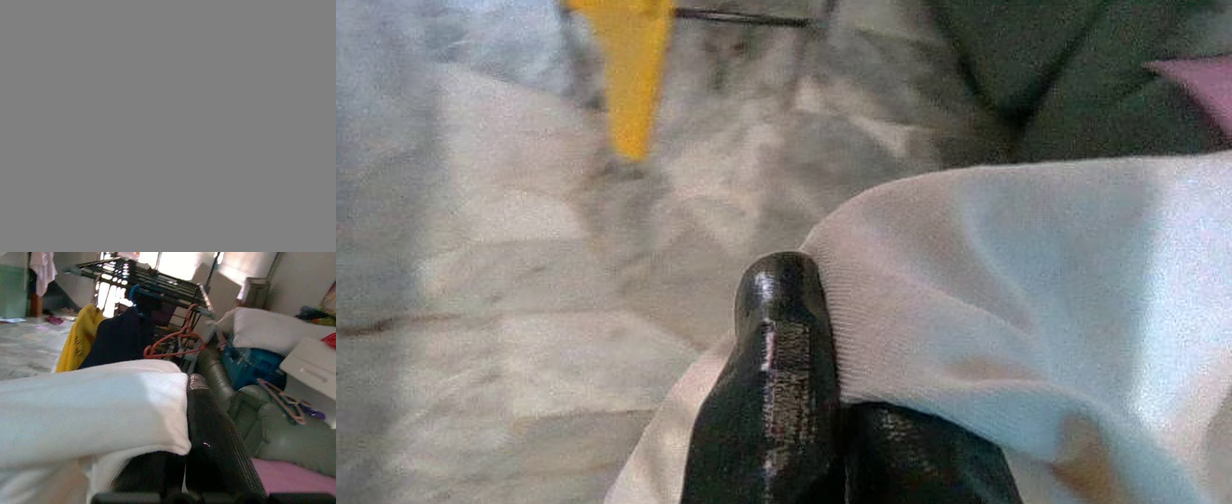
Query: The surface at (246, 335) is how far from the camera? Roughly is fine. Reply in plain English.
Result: The distance from the camera to the surface at (246, 335) is 41 in.
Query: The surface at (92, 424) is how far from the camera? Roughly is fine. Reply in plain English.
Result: The distance from the camera to the surface at (92, 424) is 3 in.
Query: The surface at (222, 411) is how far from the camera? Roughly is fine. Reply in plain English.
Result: The distance from the camera to the surface at (222, 411) is 3 in.
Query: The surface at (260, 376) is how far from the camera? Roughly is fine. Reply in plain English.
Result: The distance from the camera to the surface at (260, 376) is 41 in.
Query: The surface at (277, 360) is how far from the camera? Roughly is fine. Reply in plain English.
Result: The distance from the camera to the surface at (277, 360) is 39 in.
